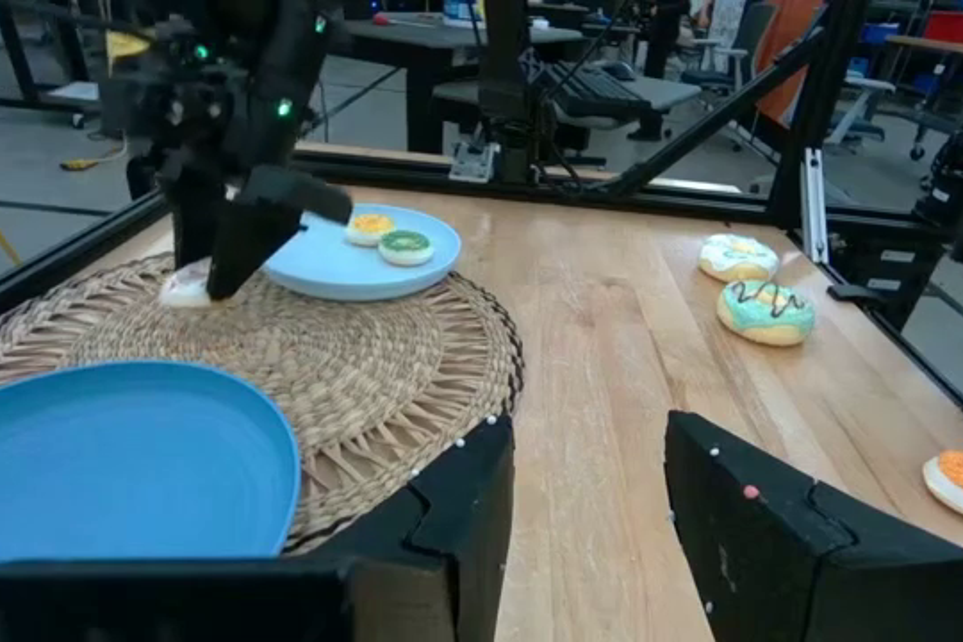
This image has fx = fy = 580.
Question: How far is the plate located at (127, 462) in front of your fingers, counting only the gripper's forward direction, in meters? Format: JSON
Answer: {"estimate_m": 0.151}

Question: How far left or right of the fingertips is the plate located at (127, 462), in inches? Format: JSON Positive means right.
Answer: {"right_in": -8.5}

